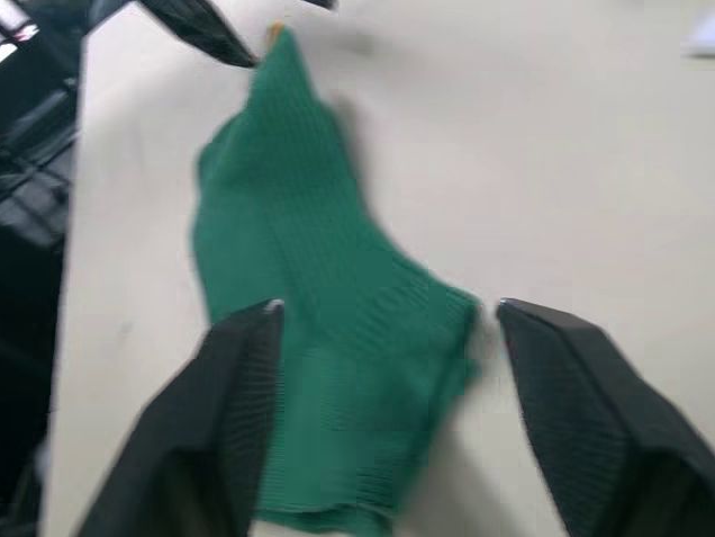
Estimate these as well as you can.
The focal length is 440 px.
**Straight-line distance, the green sock seen at (323, 304) to the spot at pixel (310, 180)? In cm, please. Just the number.**
6.2

**Straight-line distance, the spot at pixel (434, 372) to the spot at pixel (410, 298)? In cm, please. Just the number.**
2.6

**Straight-line distance, the spot at pixel (300, 277) to the spot at pixel (340, 405)? In cm, please. Just the number.**
5.3

**Straight-line distance, the spot at pixel (500, 495) to the spot at pixel (373, 233)? In cm, please. Just the number.**
9.5

**Pick the nearer of the green sock seen at (323, 304) and the spot at pixel (500, 495).**
spot at pixel (500, 495)

